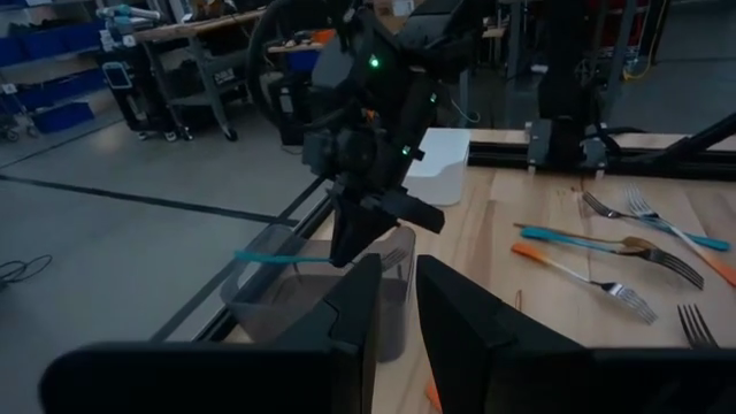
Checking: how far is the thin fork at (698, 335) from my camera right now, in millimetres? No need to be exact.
358 mm

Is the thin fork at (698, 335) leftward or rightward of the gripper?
Right

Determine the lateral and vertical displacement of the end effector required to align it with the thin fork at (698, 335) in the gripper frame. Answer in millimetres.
308 mm to the right, then 181 mm down

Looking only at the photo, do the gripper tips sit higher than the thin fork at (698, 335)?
Yes

